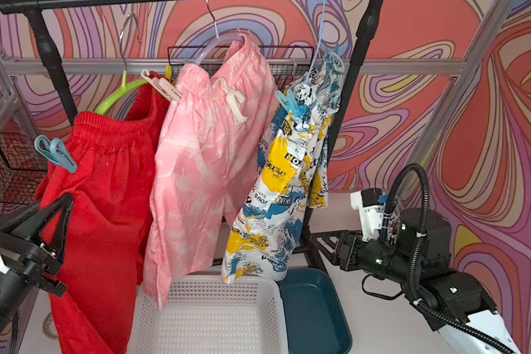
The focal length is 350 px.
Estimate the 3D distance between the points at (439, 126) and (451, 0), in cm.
33.8
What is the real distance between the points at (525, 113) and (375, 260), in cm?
52.1
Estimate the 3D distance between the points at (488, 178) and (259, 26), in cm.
66.5
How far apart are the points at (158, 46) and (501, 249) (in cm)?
95.5
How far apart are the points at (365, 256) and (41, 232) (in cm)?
49.5
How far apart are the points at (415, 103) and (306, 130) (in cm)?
60.8
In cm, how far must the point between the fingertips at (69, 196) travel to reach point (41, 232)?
6.2
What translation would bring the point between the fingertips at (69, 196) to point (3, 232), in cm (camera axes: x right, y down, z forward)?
-4.2, 4.0, -5.3
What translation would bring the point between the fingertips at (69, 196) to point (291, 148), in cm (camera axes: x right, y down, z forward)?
29.0, -9.4, 17.6
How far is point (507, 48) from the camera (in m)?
0.818
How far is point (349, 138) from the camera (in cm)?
111.6
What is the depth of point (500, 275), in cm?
81.7
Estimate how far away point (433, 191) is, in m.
1.084
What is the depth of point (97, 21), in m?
0.849
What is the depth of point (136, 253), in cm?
69.2
